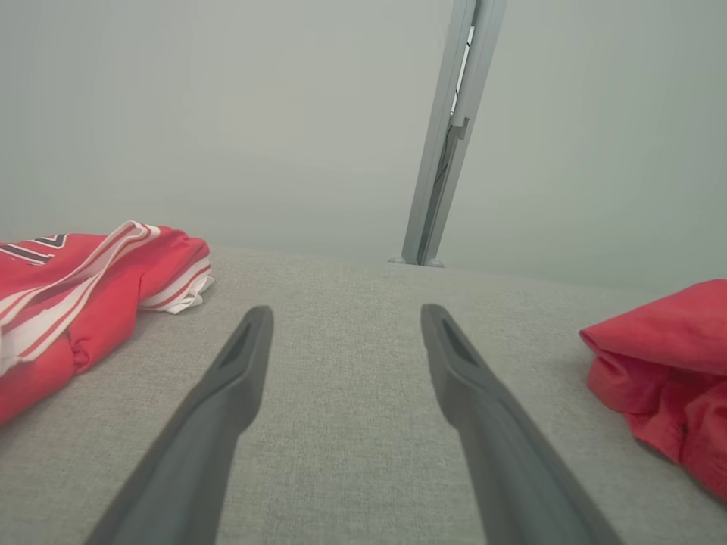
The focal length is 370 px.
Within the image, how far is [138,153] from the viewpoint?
619mm

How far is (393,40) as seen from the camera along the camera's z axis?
55.5 centimetres

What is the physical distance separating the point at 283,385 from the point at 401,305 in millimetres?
142

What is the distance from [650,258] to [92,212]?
3.496 ft

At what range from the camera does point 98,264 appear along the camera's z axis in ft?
0.857

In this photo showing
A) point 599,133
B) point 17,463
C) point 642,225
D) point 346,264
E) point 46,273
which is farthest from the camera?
point 642,225

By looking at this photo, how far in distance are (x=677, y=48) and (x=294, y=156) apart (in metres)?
0.614

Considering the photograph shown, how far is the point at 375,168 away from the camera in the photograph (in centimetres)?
64.0

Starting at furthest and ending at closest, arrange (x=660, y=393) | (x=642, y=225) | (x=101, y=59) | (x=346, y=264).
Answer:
(x=642, y=225), (x=101, y=59), (x=346, y=264), (x=660, y=393)

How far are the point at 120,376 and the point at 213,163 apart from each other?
1.617 feet

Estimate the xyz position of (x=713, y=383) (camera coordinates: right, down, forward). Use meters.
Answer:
(0.202, 0.064, 0.209)

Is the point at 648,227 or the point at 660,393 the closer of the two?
the point at 660,393

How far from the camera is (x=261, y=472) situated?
18.1 cm

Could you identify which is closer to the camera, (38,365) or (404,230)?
(38,365)

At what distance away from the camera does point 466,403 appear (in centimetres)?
7.6

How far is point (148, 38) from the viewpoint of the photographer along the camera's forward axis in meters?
0.542

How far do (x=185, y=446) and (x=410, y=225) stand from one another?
0.652 metres

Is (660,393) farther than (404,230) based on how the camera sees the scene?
No

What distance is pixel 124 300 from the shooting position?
0.243 metres

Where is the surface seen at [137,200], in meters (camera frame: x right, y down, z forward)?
(-0.406, -0.129, 0.658)

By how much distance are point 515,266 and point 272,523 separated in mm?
681

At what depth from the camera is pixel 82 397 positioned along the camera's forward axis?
0.661 feet

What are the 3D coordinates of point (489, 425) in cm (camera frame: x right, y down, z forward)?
(2.4, 2.9, 6.9)
